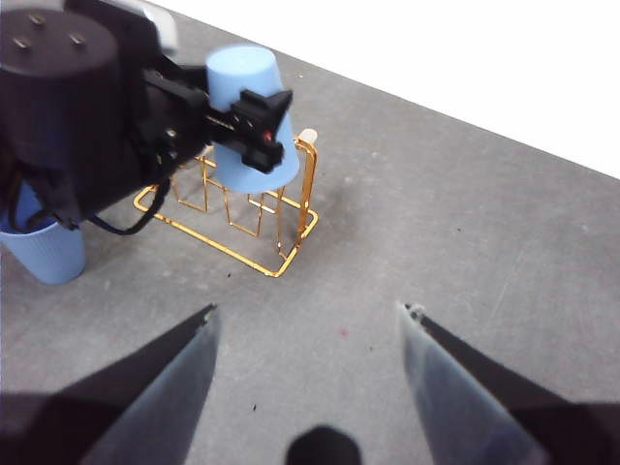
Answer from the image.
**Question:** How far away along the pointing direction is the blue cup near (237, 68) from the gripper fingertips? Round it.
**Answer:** 20 centimeters more.

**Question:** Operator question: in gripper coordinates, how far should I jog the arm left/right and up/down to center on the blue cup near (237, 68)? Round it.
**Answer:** Shift 5 centimeters left and 7 centimeters up.

